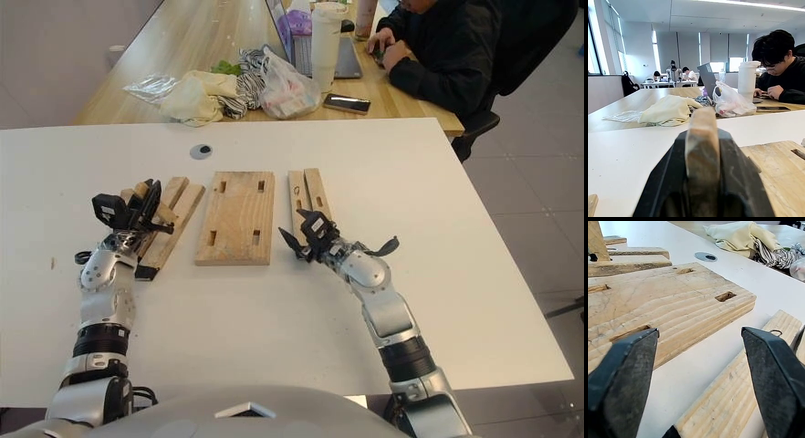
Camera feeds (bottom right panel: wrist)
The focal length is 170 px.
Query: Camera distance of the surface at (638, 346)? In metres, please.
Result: 0.075 m
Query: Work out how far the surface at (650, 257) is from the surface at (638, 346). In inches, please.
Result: 10.9 in
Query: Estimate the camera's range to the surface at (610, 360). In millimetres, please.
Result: 63 mm
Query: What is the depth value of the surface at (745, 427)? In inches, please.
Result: 4.9 in
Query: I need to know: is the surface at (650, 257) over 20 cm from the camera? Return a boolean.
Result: true
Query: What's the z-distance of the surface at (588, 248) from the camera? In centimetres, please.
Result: 24.3 cm
